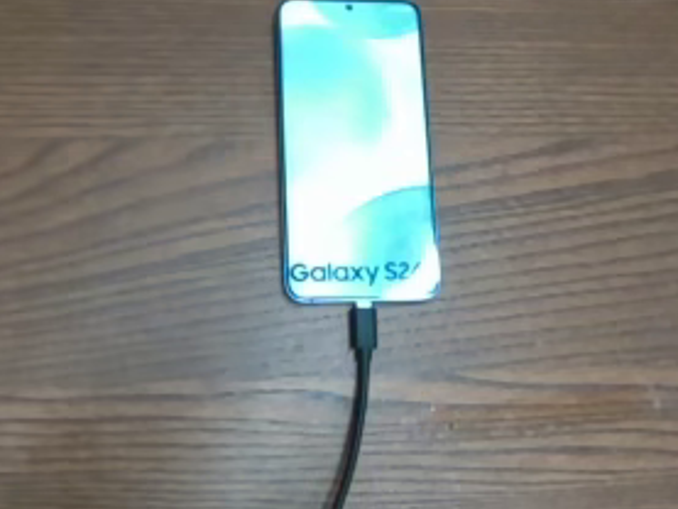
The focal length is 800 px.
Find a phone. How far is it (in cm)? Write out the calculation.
Position in the image: (361, 231)
Edges: (354, 1), (362, 300)
Size in pixels = √((362 - 354)² + (300 - 1)²) = 299 px
Actual size ≈ 15.6 cm
Depth = focal length · actual size / size in pixels = 800 · 15.6 / 299 = 41.7 cm
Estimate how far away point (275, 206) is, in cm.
39.3
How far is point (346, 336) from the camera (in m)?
0.384
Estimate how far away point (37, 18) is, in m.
0.398
